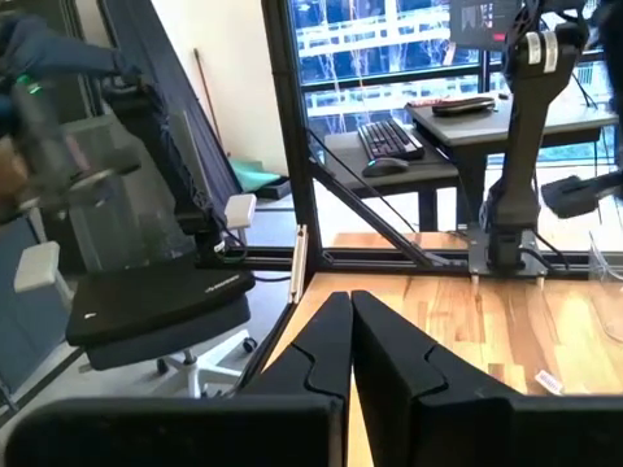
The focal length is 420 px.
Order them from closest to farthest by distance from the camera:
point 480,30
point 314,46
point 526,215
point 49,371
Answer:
point 526,215 < point 480,30 < point 49,371 < point 314,46

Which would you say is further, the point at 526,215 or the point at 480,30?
the point at 480,30

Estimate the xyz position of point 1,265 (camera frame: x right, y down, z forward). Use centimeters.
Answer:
(-141.7, 14.5, 192.2)

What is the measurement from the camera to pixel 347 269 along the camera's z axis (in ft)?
2.772

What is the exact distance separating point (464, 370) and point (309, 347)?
0.083ft

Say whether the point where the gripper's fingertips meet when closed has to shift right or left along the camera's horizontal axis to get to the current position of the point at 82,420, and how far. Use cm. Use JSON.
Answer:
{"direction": "left", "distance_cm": 3.1}

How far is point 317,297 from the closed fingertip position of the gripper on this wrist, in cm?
68.3

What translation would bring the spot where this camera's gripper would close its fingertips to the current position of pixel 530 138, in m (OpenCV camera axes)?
(0.299, -0.154, 0.482)

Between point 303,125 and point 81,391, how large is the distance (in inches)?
68.59

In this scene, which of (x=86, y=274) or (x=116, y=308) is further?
(x=86, y=274)

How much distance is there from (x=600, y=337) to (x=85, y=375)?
81.33 inches

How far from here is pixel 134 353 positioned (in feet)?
4.256

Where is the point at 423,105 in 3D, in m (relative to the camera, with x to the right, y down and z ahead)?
(0.401, -0.456, 1.494)

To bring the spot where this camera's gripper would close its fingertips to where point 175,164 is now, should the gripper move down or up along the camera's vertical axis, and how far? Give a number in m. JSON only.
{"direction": "up", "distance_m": 0.149}

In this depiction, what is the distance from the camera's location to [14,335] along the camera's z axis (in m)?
1.930

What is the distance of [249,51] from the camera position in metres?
3.542

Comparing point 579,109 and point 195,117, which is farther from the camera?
point 195,117

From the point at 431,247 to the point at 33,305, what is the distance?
6.646 feet

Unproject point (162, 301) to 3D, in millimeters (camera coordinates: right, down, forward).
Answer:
(-475, 218, 1351)

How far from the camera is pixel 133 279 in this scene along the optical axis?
59.53 inches

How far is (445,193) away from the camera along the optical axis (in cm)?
120.7

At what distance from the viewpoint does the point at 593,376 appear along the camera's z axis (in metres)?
0.527

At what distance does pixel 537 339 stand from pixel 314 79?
11.457 ft

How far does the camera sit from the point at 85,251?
1519 mm

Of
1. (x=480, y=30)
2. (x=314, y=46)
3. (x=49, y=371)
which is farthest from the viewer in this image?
(x=314, y=46)

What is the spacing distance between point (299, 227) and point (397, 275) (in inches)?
8.35

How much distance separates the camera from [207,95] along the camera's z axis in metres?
3.821
